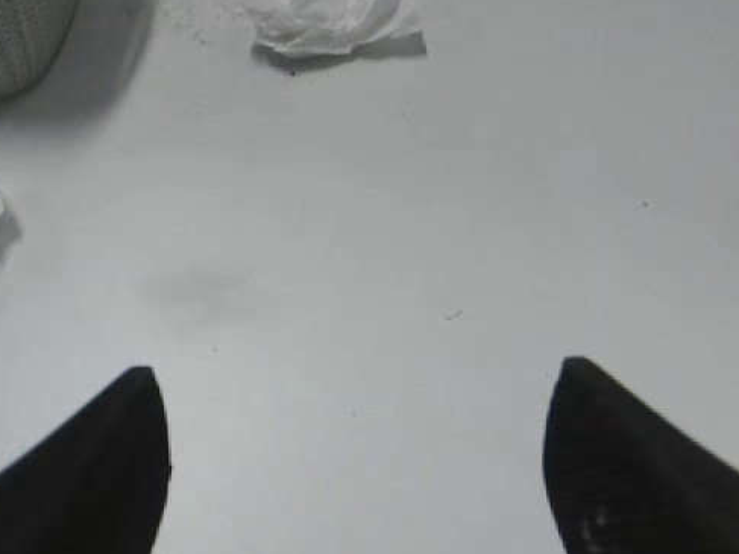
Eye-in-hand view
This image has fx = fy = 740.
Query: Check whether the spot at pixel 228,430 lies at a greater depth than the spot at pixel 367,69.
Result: no
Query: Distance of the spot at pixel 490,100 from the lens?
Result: Judging by eye, the spot at pixel 490,100 is 41.1 centimetres from the camera.
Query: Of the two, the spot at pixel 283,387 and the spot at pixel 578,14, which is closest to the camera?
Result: Checking the spot at pixel 283,387 against the spot at pixel 578,14, the one with less depth is the spot at pixel 283,387.
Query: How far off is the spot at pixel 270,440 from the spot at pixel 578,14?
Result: A straight line from the spot at pixel 578,14 to the spot at pixel 270,440 would be 30.7 centimetres long.
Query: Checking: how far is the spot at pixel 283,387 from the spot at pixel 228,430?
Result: The distance from the spot at pixel 283,387 to the spot at pixel 228,430 is 2.9 centimetres.
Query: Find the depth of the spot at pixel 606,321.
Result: Measured from the camera, the spot at pixel 606,321 is 34.9 centimetres away.
